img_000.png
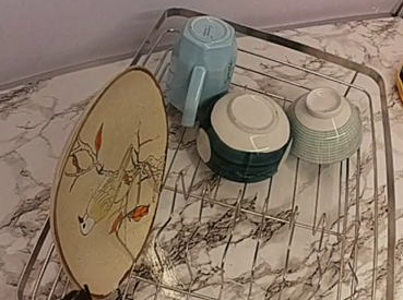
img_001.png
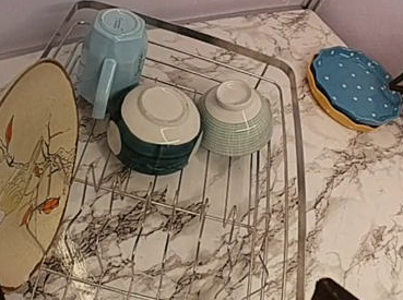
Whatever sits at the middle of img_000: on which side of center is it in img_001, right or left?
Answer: left
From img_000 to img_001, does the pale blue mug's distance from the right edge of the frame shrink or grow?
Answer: grow
